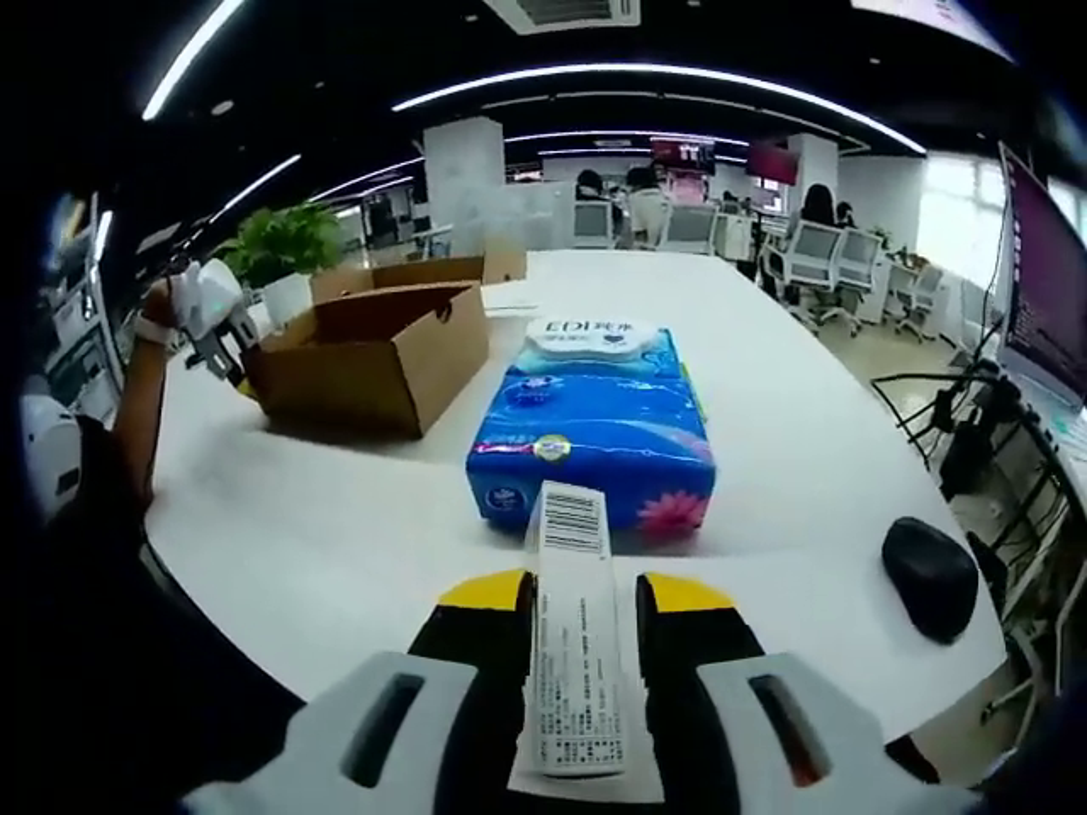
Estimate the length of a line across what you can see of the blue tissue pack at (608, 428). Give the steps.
True size: about 12.9 cm
Edge pixels: (485, 417), (706, 437)
Size in pixels = sqrt((706 - 485)^2 + (437 - 417)^2) = 222 px
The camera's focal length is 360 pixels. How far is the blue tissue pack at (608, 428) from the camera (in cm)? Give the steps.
Depth = focal length * true size / size in pixels = 360 * 12.9 / 222 = 20.9 cm
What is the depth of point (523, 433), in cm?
19.6
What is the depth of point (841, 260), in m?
2.23
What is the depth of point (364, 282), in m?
0.52
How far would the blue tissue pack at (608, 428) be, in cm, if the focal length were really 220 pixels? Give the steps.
Depth = focal length * true size / size in pixels = 220 * 12.9 / 222 = 12.8 cm
